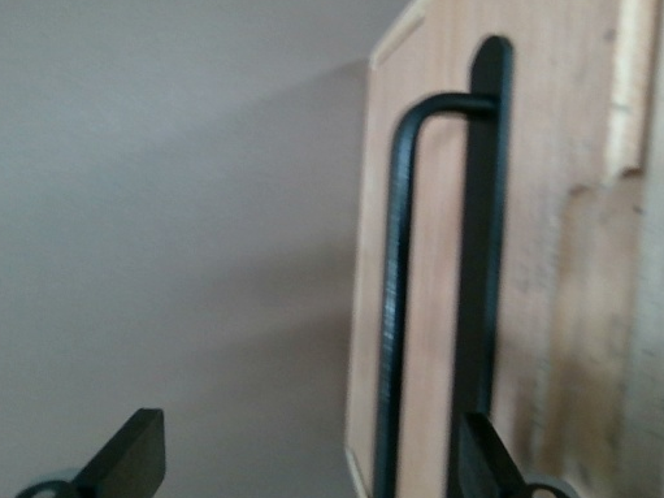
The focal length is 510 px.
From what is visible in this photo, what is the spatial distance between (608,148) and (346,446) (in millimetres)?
385

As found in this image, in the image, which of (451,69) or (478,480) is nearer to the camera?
(478,480)

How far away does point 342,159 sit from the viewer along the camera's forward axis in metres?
0.414

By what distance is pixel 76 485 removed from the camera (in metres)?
0.111

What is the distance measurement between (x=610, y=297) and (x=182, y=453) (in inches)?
15.31

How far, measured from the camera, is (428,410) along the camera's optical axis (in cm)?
22.3

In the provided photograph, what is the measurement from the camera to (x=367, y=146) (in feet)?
1.344

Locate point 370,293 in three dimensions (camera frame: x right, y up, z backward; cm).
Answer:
(3.0, -3.4, -38.6)

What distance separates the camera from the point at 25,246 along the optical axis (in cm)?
38.4

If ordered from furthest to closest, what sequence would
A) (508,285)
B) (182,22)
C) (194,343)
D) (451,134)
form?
(194,343) > (182,22) > (451,134) > (508,285)

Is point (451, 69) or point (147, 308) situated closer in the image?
point (451, 69)

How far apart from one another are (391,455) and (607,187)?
0.116 meters

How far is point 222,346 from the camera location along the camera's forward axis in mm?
418

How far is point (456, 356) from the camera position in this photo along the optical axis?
19.5cm

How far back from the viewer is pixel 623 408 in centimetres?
11.8

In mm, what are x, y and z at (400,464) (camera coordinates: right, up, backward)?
(34, -107, -253)

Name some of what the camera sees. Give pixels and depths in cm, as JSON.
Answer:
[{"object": "top drawer", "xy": [556, 303], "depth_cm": 14.2}]

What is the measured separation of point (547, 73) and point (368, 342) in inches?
10.68
